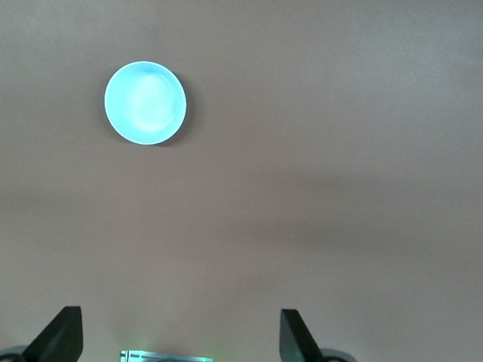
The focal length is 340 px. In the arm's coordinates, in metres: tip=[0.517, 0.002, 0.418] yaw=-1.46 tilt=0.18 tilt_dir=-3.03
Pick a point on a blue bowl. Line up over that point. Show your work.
Blue bowl: at (145, 93)
Spot straight below the gripper: (196, 154)
Error right in the image ~ -0.079 m
Error up in the image ~ 0.099 m
Image right, in the arm's axes = (cos(yaw), sin(yaw)) = (cos(-1.46), sin(-1.46)) = (0.111, -0.994)
Image up, in the arm's axes = (-sin(yaw), cos(yaw)) = (0.994, 0.111)
Move = error right * image right + error up * image up = -0.079 * (0.111, -0.994) + 0.099 * (0.994, 0.111) = (0.090, 0.090) m
New position = tip + move = (0.517, 0.002) + (0.090, 0.090) = (0.607, 0.092) m
Distance to move = sqrt(0.090**2 + 0.090**2) = 0.127 m
Lined up before moving (within 0.02 m)? 0.127 >= 0.02, so no
